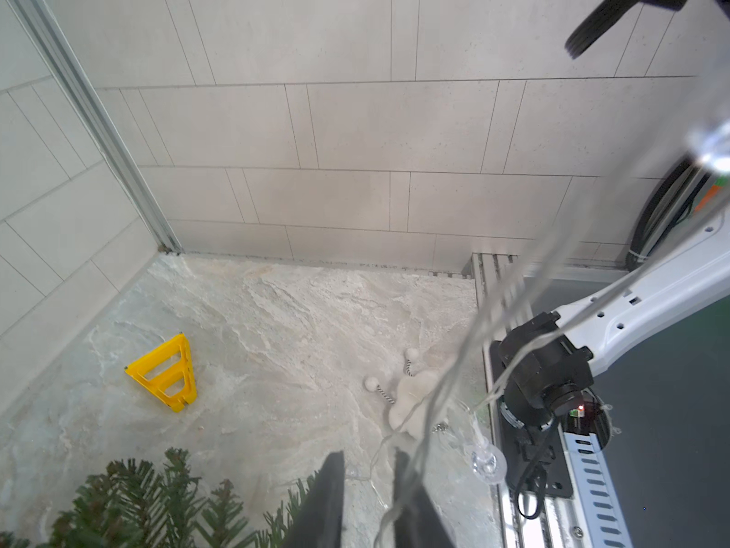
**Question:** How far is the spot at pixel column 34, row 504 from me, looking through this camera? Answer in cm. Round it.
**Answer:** 37 centimetres

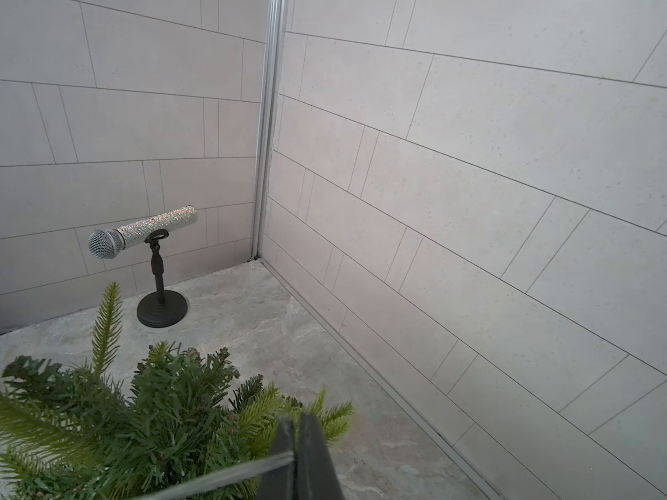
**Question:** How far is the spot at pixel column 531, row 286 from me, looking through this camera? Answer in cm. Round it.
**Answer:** 45 centimetres

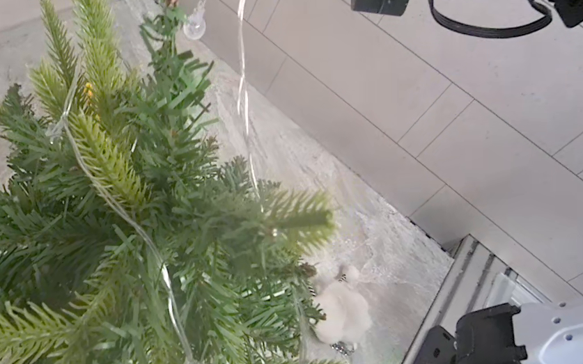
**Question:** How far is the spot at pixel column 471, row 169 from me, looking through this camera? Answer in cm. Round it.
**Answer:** 83 centimetres

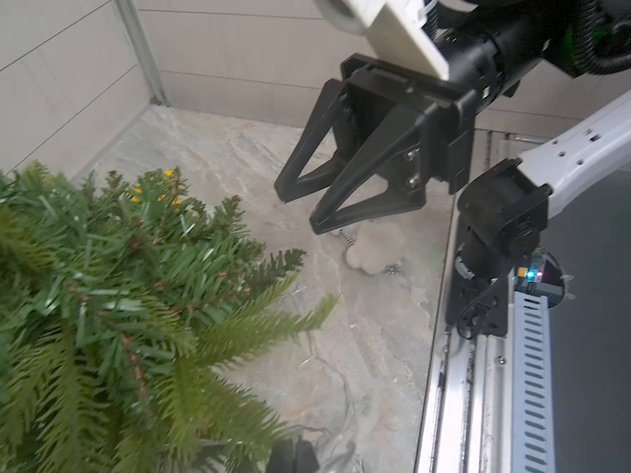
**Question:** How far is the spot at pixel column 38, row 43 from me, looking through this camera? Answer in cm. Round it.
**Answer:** 59 centimetres

